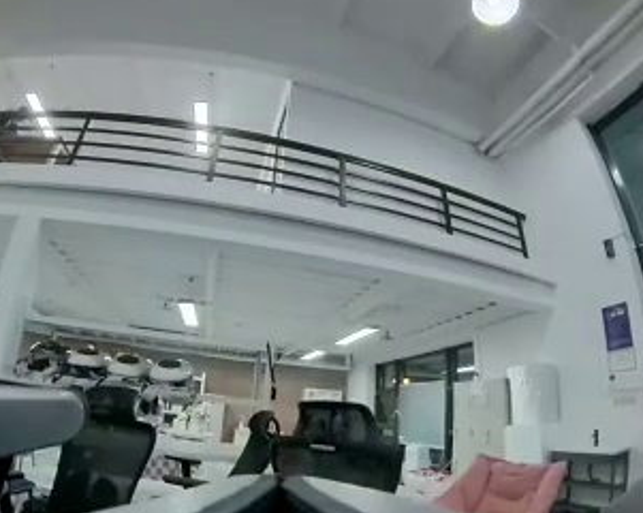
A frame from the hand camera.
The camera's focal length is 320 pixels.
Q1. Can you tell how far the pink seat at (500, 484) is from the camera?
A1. 1640 millimetres

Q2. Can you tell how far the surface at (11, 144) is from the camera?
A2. 2681 millimetres

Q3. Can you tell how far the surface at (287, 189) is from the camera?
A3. 3370 millimetres

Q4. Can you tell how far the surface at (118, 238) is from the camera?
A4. 2577 millimetres

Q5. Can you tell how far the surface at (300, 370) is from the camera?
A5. 8338 millimetres

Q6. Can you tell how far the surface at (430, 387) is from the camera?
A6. 6224 millimetres

